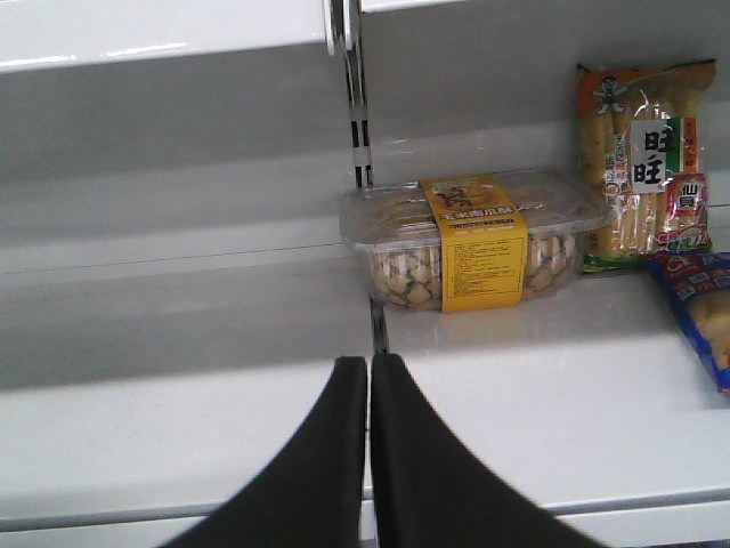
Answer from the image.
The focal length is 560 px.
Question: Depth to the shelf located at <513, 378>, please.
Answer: approximately 43 centimeters

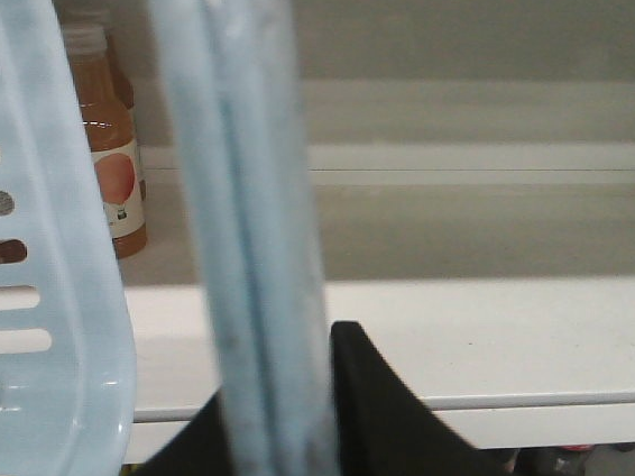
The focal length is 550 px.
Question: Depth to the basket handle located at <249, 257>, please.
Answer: approximately 6 centimeters

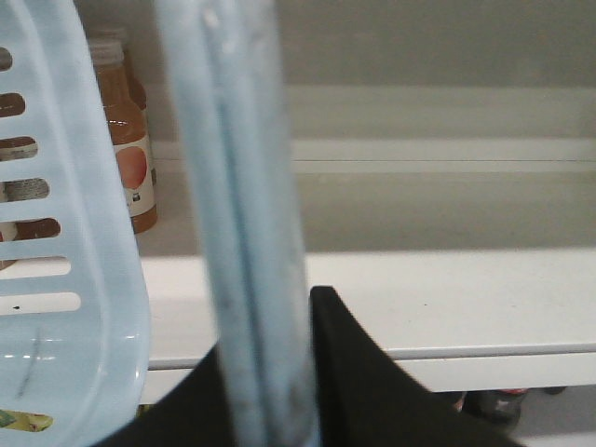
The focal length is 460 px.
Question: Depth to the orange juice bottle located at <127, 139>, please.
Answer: approximately 46 centimeters

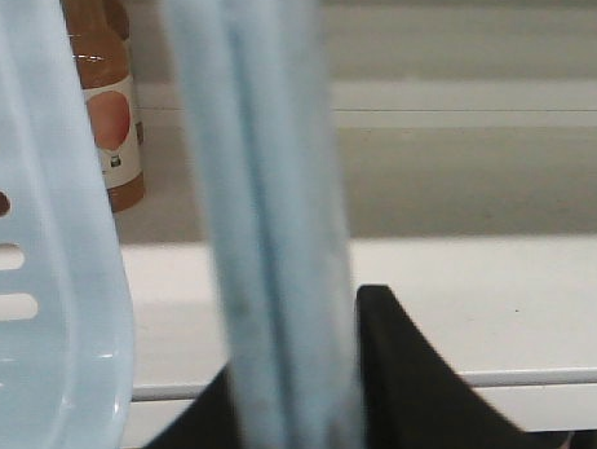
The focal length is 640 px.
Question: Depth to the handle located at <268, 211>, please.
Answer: approximately 6 centimeters

